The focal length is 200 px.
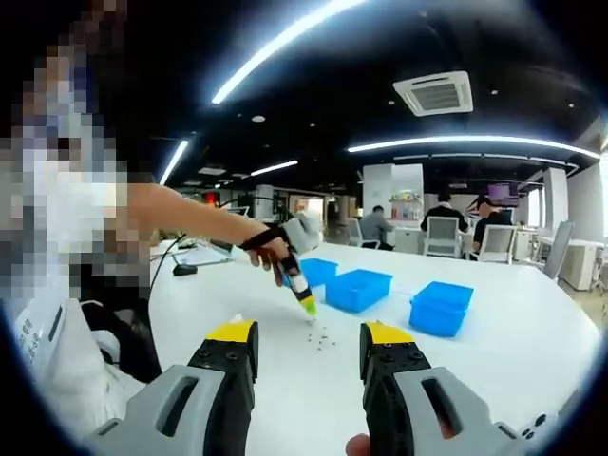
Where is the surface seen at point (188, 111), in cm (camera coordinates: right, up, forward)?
(-193.8, 192.8, 244.5)

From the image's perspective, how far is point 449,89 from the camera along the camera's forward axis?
1.406 m

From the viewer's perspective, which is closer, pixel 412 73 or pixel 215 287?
pixel 215 287

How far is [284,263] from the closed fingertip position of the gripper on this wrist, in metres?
0.245

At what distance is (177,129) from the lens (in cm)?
291.7

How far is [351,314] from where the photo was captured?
42.4cm

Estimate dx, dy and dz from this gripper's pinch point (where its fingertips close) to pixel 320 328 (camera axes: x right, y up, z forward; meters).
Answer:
(0.016, -0.144, 0.245)

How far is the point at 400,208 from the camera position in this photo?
12.706ft

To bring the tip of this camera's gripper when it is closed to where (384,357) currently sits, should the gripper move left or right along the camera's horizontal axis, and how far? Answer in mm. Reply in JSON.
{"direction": "right", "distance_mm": 22}

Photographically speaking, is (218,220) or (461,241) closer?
(218,220)

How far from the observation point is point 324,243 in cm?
148.9

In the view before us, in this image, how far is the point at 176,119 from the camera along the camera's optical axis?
2567 millimetres

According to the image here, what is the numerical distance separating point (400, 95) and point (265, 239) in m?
2.523

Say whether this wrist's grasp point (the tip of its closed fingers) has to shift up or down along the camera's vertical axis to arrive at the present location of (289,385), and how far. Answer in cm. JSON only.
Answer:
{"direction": "down", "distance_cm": 15.7}

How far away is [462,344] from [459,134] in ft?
12.259

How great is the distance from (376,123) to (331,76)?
1359 mm

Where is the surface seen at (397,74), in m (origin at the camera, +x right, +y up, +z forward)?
(1.024, 1.762, 1.605)

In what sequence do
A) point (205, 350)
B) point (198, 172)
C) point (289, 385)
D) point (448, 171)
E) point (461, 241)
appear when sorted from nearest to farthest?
1. point (205, 350)
2. point (289, 385)
3. point (461, 241)
4. point (448, 171)
5. point (198, 172)

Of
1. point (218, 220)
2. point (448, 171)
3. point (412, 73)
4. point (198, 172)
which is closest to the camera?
point (218, 220)

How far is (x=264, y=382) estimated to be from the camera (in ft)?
0.709

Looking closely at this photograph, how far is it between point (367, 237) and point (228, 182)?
13.719ft

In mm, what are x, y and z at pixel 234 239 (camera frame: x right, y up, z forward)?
(-134, -19, 351)

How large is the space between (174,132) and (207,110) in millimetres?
1102

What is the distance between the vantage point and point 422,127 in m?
2.695

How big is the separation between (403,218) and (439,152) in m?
1.907

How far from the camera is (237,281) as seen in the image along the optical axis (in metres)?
0.633

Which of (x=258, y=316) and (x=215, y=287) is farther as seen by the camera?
(x=215, y=287)
